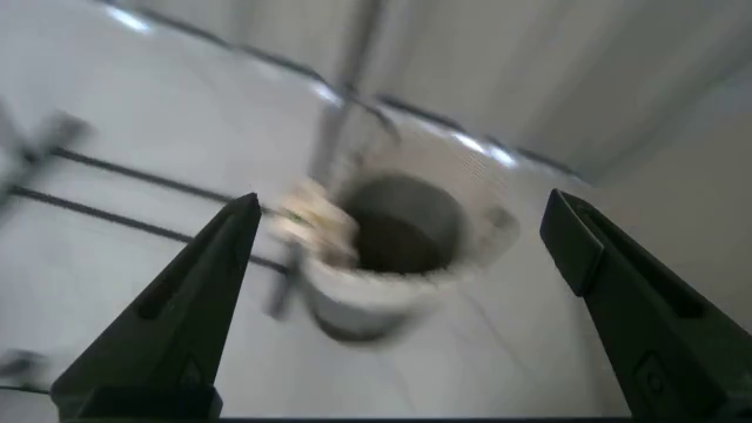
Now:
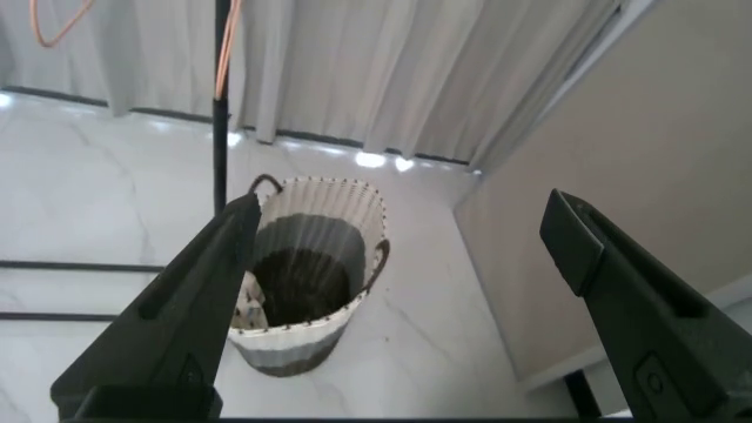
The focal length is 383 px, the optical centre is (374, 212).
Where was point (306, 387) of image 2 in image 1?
[372, 362]
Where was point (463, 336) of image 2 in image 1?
[550, 354]
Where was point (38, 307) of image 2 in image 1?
[134, 215]
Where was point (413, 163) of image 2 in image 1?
[512, 155]
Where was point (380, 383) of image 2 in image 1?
[451, 380]
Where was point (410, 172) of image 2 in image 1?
[509, 163]
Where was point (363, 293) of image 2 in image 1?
[476, 263]
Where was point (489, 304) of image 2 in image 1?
[583, 327]
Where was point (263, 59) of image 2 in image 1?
[388, 16]
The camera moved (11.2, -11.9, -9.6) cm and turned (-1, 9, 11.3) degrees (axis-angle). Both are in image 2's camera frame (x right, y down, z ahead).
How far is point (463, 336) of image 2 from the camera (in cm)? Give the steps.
Same point in image 1: (550, 354)
Lens distortion: small
Without the rotation = (550, 354) rotated by (1, -9, -11.3) degrees = (503, 309)
Shift in x = 503 - 463 = 40 px
Pixels from centre = 503 - 374 = 129 px
Depth = (focal length * move right - pixels from centre * move ahead) / shift = (383 * 11.2 - 129 * (-9.6)) / 40 = (4289.6 - (-1238.4)) / 40 = 5528 / 40 = 138.2 cm
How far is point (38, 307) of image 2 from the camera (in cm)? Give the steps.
Same point in image 1: (134, 215)
Lens distortion: small
Without the rotation = (134, 215) rotated by (1, -9, -11.3) degrees = (46, 267)
Shift in y = 267 - 307 = -40 px
Pixels from centre = 267 - 212 = 55 px
Depth = (focal length * move down - pixels from centre * move ahead) / shift = (383 * (-11.9) - 55 * (-9.6)) / (-40) = (-4557.7 - (-528)) / (-40) = -4029.7 / (-40) = 100.7 cm
